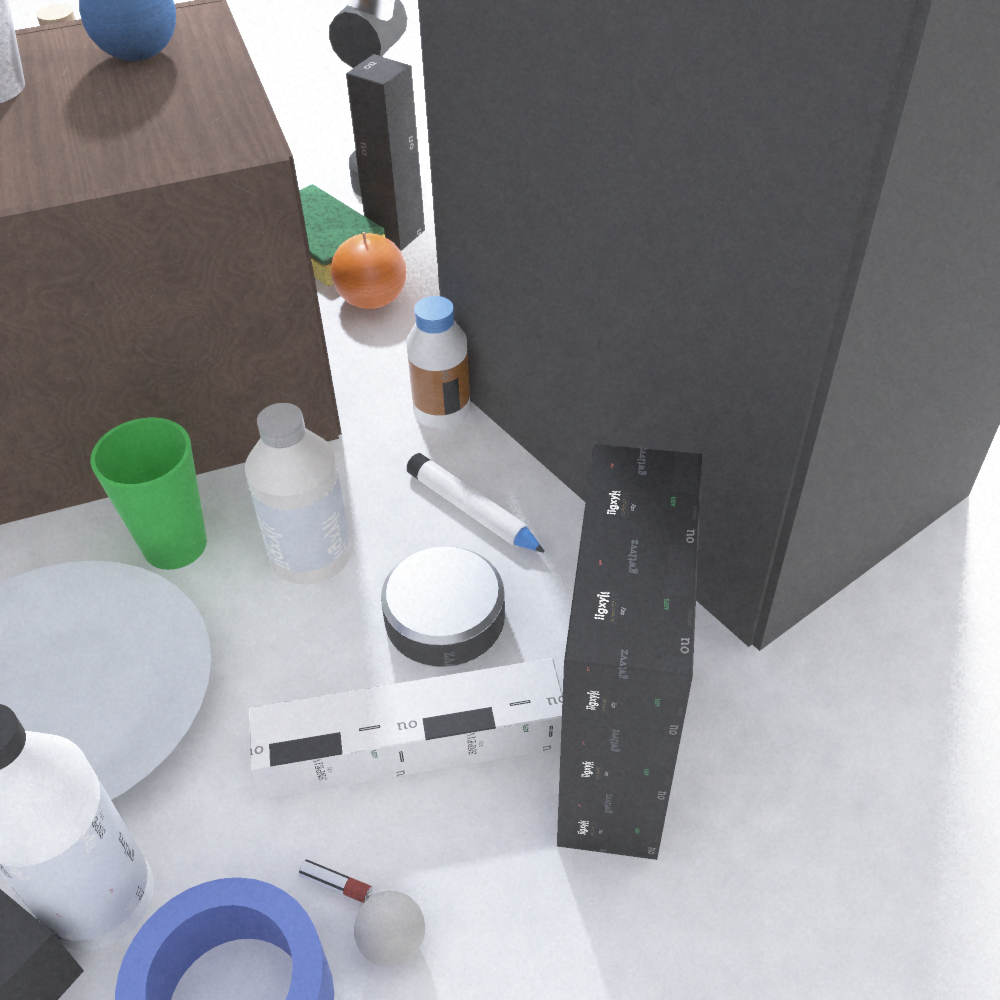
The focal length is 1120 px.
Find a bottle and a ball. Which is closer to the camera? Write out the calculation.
Bottle: pixel (438, 365), depth: about 87.4 cm
Ball: pixel (389, 928), depth: about 60.8 cm
Compare the depths: 60.8 < 87.4
Answer: ball
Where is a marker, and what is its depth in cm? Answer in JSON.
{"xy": [472, 502], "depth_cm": 84.5}
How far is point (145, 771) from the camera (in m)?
0.691
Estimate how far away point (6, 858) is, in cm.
55.2
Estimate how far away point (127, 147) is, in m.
0.745
